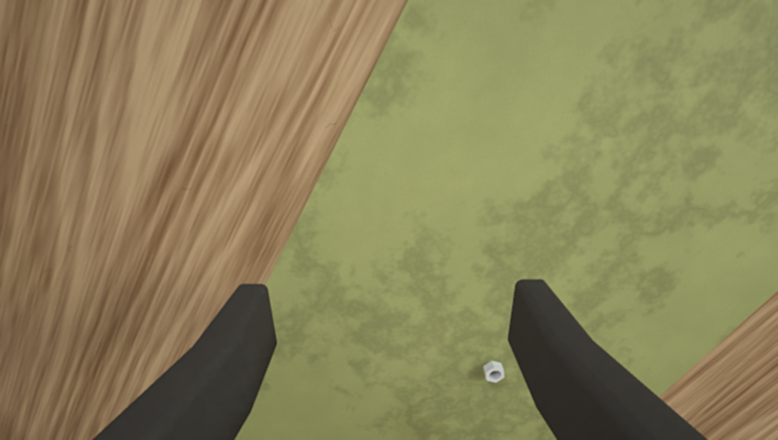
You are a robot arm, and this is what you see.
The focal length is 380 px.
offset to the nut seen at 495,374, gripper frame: Right: 58mm / down: 92mm / forward: 66mm.
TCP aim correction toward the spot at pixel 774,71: Right: 152mm / up: 62mm.
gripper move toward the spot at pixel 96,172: Left: 121mm / up: 24mm / forward: 62mm.
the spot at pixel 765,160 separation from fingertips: 180mm.
